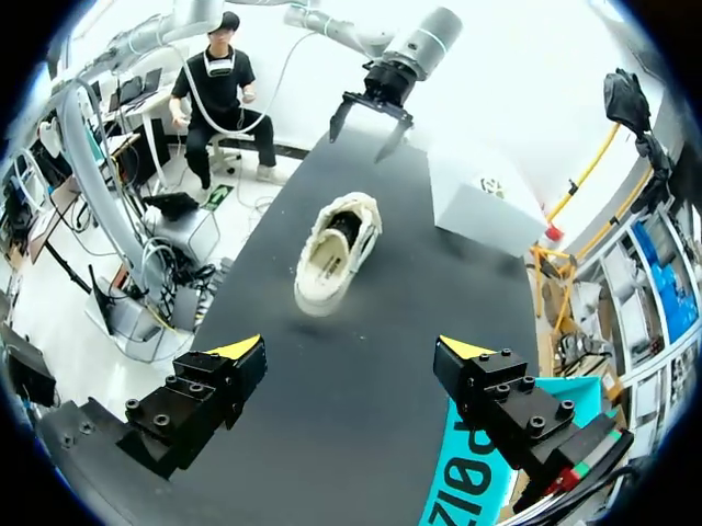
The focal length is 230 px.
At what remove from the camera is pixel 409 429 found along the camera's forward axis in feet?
0.886

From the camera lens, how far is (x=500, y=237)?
504mm

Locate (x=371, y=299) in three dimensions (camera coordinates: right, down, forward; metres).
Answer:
(0.031, 0.066, 0.387)

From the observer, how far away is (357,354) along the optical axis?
1.079ft

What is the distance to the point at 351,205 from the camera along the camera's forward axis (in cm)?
39.1

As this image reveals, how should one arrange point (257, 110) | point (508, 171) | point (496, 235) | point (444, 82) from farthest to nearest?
point (257, 110) → point (444, 82) → point (508, 171) → point (496, 235)

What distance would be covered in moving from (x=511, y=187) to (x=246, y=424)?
881 mm

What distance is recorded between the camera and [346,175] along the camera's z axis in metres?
0.571

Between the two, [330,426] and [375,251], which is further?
[375,251]

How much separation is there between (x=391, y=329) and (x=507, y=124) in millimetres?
1674

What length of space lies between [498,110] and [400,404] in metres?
1.750

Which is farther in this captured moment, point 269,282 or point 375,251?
point 375,251

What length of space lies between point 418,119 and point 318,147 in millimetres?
1137

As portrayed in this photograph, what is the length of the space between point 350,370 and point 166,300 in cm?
101.2

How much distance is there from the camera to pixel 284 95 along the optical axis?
4.612ft

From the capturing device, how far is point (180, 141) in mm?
1728

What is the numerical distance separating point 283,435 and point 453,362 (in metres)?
0.282

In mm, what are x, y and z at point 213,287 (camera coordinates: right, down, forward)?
(-666, 129, 960)

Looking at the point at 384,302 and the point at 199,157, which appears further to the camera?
the point at 199,157

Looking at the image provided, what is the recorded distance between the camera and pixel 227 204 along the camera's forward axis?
1424 mm

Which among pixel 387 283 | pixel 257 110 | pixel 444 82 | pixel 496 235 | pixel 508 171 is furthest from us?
pixel 257 110

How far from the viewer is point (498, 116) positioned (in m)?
1.136

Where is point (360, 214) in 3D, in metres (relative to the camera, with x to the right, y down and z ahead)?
(0.013, -0.080, 0.395)
